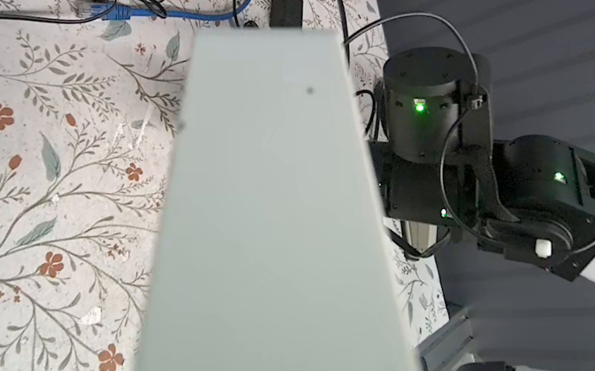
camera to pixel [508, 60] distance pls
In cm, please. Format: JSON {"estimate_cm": 79.6}
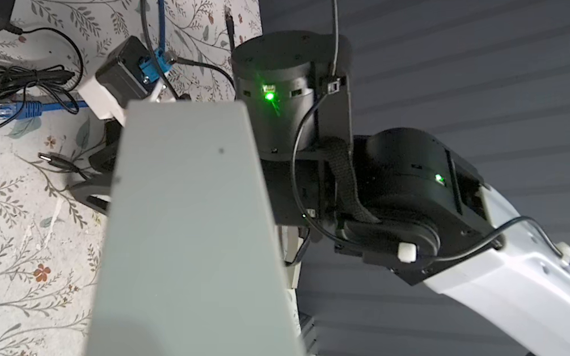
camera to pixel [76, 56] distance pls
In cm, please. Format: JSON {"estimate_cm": 32.3}
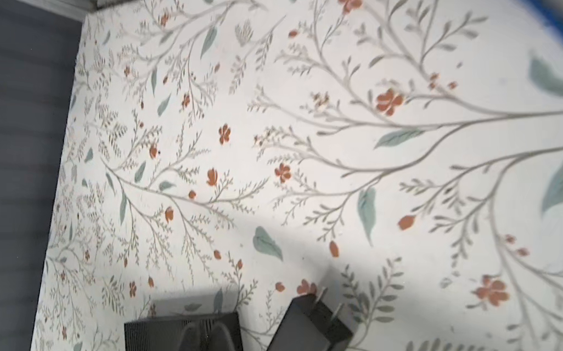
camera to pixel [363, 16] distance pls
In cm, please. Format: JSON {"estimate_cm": 25.7}
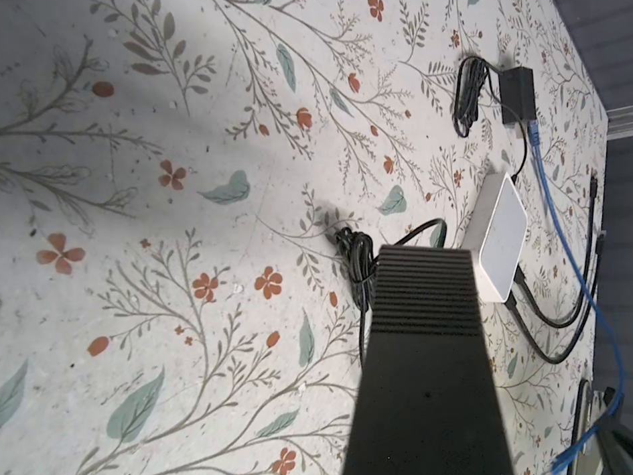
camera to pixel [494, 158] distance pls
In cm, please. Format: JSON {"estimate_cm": 44.8}
